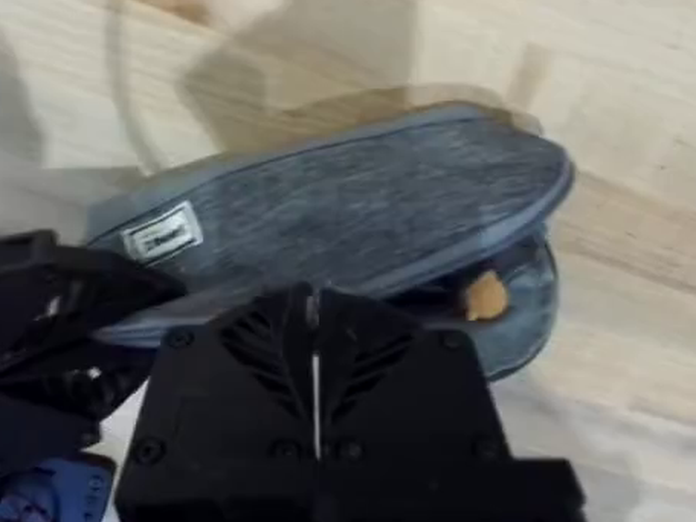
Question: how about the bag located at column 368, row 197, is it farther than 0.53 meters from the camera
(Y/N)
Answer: N.

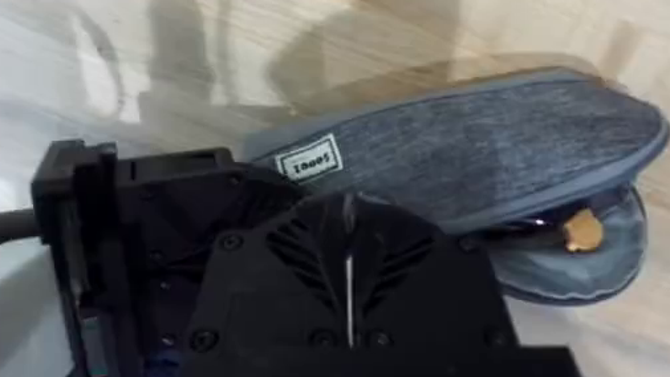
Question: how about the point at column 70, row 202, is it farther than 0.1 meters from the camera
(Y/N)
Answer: Y.

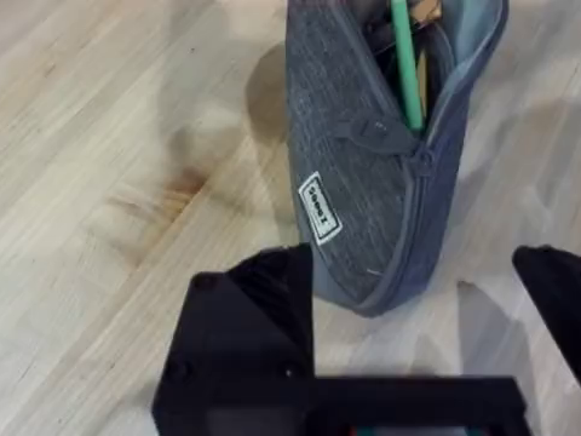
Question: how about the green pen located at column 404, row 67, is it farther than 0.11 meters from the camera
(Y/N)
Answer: Y.

